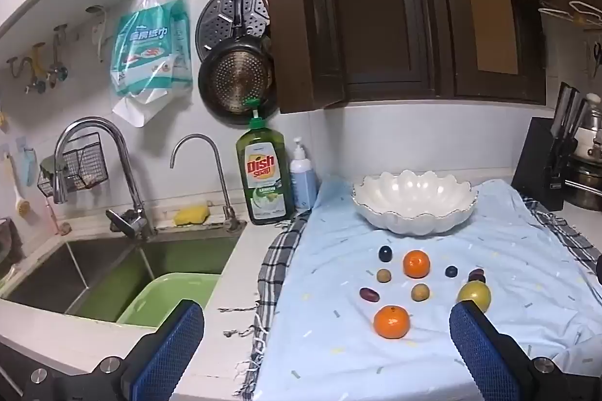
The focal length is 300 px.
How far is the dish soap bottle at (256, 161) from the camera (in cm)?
68.8
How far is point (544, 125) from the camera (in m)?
0.567
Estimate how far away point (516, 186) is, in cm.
73.0
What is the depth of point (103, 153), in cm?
73.5
